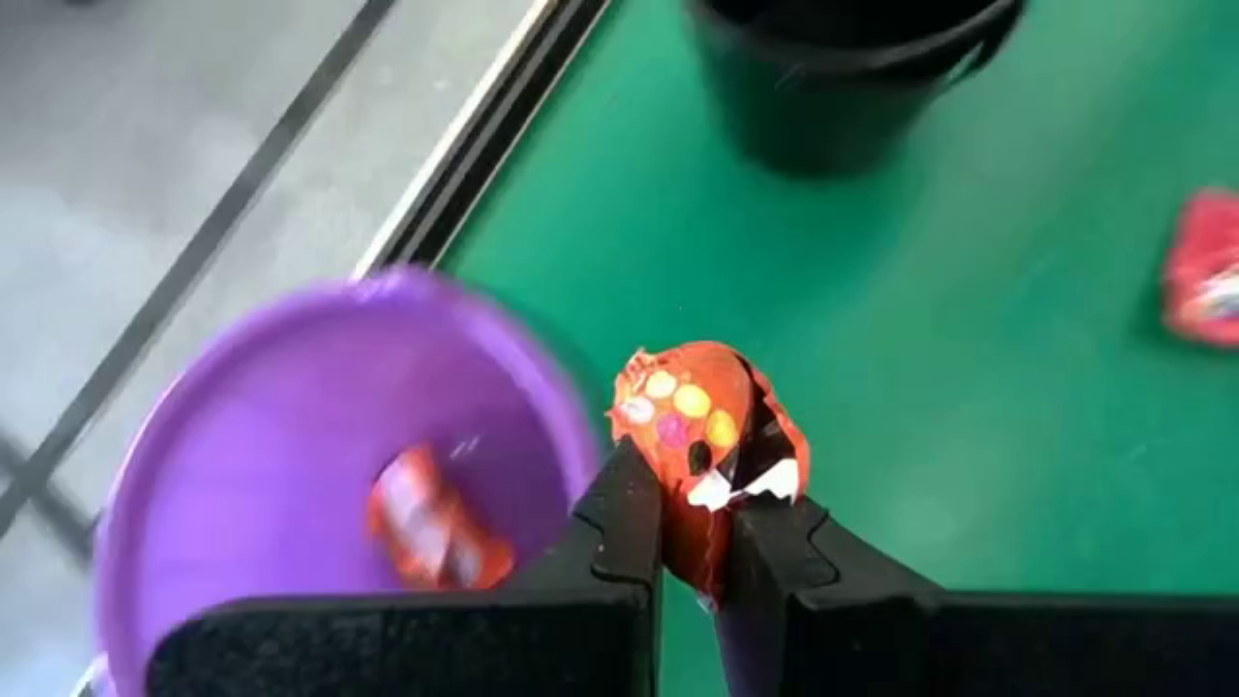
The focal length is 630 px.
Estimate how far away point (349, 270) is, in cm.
134.0
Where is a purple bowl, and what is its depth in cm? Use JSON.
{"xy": [332, 465], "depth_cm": 27.3}
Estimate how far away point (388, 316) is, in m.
0.211
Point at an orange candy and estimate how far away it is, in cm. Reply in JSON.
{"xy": [690, 419], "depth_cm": 8.9}
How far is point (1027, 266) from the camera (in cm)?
29.1
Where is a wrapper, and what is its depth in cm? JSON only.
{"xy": [692, 498], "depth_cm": 8.4}
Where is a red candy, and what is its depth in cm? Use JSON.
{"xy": [430, 523], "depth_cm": 28.7}
